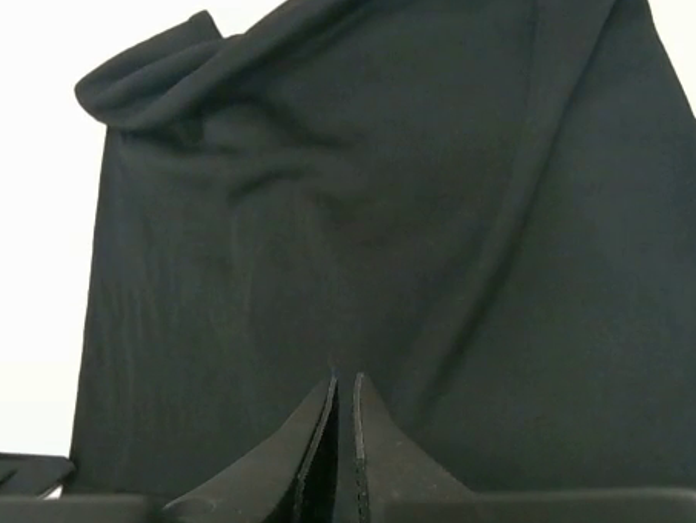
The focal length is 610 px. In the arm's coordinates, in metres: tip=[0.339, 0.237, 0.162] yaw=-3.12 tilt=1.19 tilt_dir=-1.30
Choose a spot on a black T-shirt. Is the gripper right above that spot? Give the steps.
Black T-shirt: pixel (444, 182)
Spot straight below the gripper: (523, 420)
Gap right in the picture ≈ -0.028 m
Gap up in the picture ≈ 0.117 m
Picture right, in the arm's axes = (cos(yaw), sin(yaw)) = (cos(-3.12), sin(-3.12)) = (-1.000, -0.022)
Picture up, in the arm's axes = (-sin(yaw), cos(yaw)) = (0.022, -1.000)
Move = gap right * picture right + gap up * picture up = -0.028 * (-1.000, -0.022) + 0.117 * (0.022, -1.000) = (0.031, -0.116) m
New position = tip + move = (0.339, 0.237) + (0.031, -0.116) = (0.370, 0.121) m
Length of the move = sqrt(0.031^2 + (-0.116)^2) = 0.120 m
Lined up (within 0.02 m)? 0.120 >= 0.02, so no
